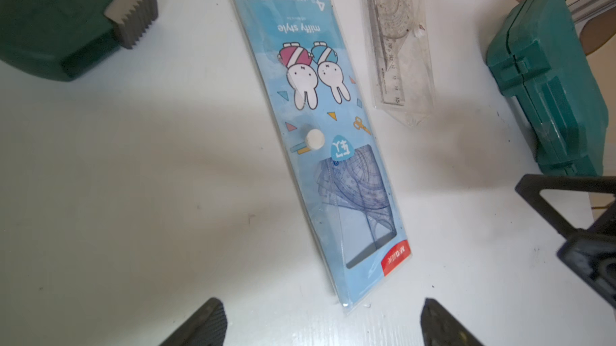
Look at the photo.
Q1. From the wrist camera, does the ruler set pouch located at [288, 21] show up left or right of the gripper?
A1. From what I can see, left.

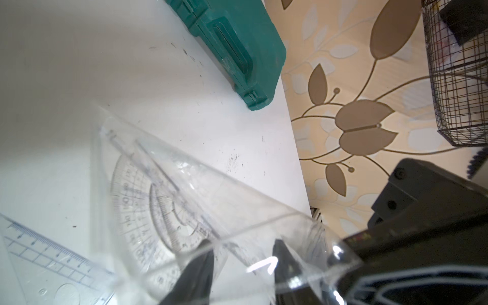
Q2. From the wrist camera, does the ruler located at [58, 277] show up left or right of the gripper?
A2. From what I can see, left.

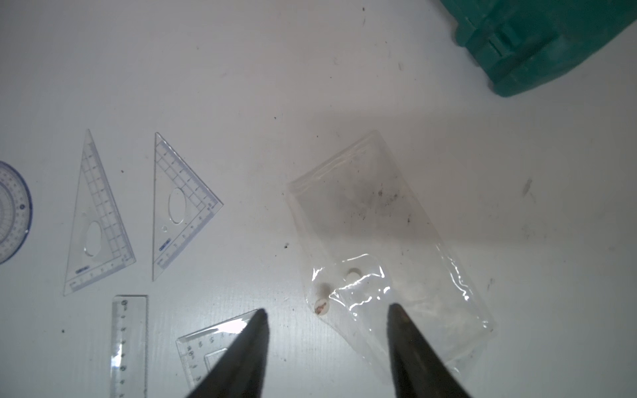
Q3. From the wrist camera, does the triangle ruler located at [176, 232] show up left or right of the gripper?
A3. From what I can see, left.

